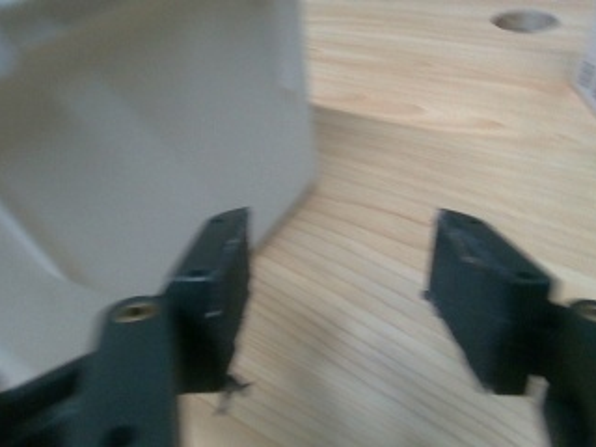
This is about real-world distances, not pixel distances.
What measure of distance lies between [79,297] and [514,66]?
1.002ft

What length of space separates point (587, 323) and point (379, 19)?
0.379 meters

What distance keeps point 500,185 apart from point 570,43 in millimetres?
180

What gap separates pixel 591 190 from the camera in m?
0.191

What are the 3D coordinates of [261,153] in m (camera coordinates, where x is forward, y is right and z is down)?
(0.167, -0.015, -0.029)

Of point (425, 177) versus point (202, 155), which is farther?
point (425, 177)

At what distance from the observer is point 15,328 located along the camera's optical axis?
10.2 cm

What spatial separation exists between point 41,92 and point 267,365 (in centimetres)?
11.3

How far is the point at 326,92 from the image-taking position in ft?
0.963

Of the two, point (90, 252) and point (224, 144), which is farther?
point (224, 144)

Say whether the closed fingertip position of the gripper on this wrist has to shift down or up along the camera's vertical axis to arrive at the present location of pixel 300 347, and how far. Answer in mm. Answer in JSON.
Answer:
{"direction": "down", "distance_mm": 41}

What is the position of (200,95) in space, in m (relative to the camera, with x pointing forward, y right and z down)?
(0.128, -0.031, -0.040)

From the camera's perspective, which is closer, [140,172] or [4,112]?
[4,112]

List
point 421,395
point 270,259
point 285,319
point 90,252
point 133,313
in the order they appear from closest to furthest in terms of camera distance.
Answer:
point 133,313, point 90,252, point 421,395, point 285,319, point 270,259

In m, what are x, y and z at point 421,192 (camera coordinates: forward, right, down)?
(0.206, 0.063, -0.016)

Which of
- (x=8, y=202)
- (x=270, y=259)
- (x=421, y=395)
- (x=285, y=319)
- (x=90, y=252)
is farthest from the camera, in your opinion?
(x=270, y=259)

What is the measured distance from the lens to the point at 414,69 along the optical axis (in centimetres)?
30.0

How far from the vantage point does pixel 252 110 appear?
15.3 cm

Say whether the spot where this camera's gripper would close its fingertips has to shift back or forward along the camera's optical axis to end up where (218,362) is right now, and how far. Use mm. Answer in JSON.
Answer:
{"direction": "back", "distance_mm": 37}

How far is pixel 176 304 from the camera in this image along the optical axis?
72 millimetres

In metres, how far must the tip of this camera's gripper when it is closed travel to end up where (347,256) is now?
0.073

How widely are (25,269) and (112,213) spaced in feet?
0.084

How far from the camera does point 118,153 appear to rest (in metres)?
0.110

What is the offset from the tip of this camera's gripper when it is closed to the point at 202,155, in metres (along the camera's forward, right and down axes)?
(0.026, -0.042, -0.030)

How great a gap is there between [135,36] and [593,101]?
25.1cm

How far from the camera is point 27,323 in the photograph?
0.104 metres

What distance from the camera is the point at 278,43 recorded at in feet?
0.501
